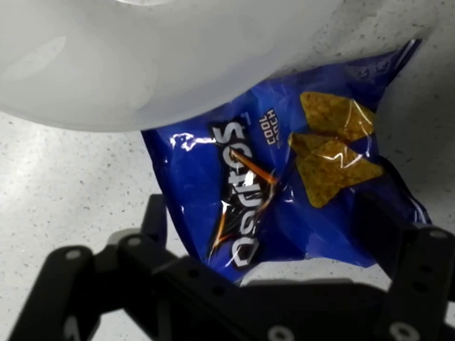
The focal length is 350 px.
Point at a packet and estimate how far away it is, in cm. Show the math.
Pixel: (266, 164)
Edge pixels: (278, 77), (326, 257)
Size in the image = √((326 - 278)² + (257 - 77)²) = 186 px
Actual size ≈ 10.4 cm
Distance from the camera = focal length · actual size / size in the image = 350 · 10.4 / 186 = 19.6 cm
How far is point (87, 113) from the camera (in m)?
0.138
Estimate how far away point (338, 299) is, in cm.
8.8
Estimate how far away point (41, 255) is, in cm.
27.2
